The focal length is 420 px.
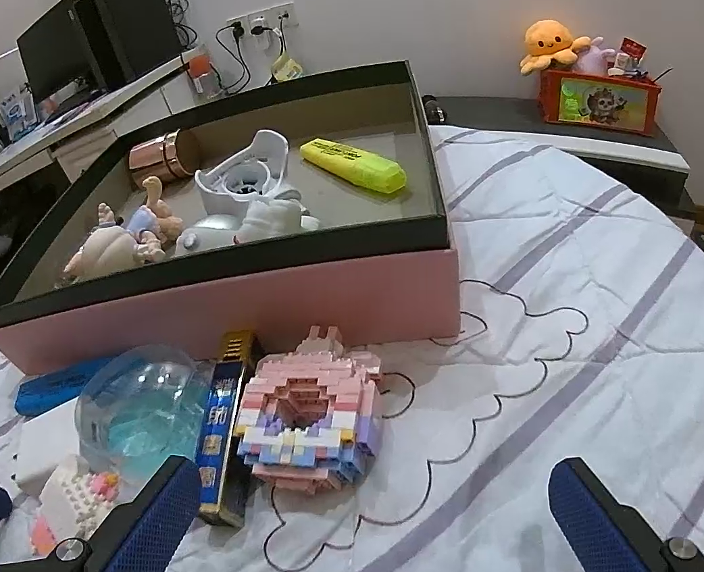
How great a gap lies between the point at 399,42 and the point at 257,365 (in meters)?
1.250

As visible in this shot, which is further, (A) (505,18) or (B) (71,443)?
(A) (505,18)

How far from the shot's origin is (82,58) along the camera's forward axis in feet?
3.760

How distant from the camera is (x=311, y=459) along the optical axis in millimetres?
121

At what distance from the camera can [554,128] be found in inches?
37.09

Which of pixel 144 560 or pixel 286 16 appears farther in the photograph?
pixel 286 16

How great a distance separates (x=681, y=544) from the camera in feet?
0.167

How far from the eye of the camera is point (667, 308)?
151mm

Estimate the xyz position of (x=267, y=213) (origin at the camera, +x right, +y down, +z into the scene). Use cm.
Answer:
(-3.4, -3.0, 16.8)

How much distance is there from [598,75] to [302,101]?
36.28 inches

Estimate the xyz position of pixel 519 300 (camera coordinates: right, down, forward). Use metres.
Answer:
(0.073, 0.005, 0.173)

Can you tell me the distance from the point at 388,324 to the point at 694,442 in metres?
0.131

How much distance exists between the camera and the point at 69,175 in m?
1.063

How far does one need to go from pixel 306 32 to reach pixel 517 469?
4.503 feet

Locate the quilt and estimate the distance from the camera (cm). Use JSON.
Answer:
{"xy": [549, 393], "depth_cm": 13.9}

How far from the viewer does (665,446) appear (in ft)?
0.360

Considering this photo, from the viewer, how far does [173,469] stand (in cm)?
9.2
